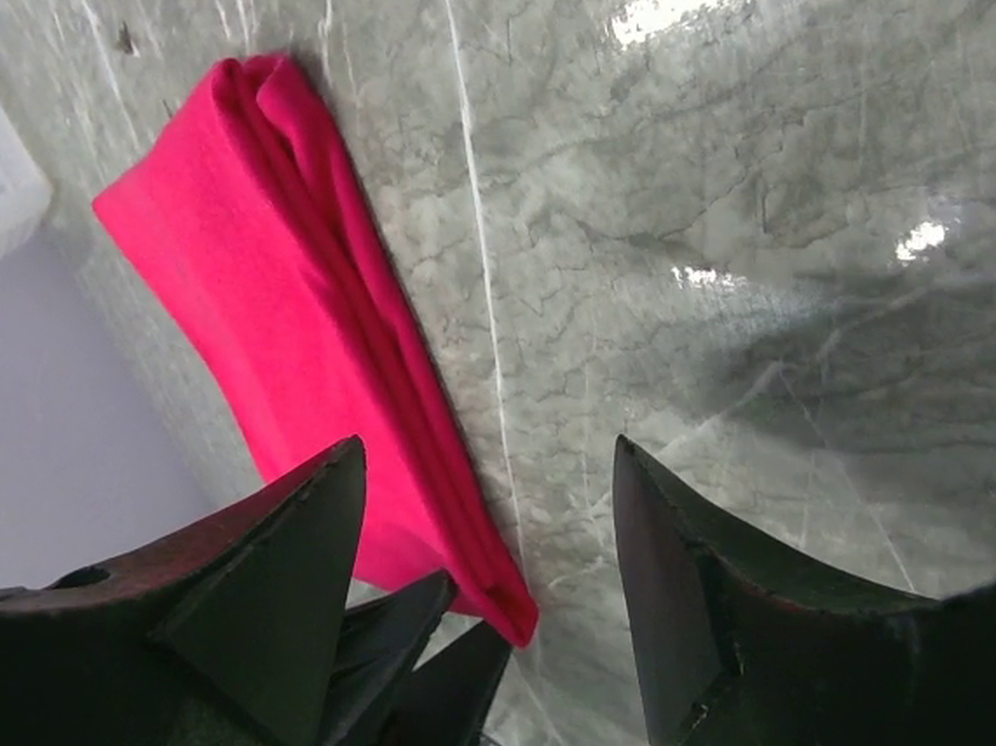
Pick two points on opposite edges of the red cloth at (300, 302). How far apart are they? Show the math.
Physical size ≈ 22.6 cm
Edge pixels: (180, 112), (517, 644)
Size in pixels = √((517 - 180)² + (644 - 112)²) = 630 px
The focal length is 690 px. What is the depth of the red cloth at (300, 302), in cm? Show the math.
Distance = focal length · physical size / size in pixels = 690 · 22.6 / 630 = 24.8 cm
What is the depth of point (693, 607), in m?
0.081
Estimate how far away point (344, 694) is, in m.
0.242
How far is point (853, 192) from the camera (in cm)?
10.8
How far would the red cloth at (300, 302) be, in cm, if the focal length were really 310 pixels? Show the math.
Distance = focal length · physical size / size in pixels = 310 · 22.6 / 630 = 11.1 cm
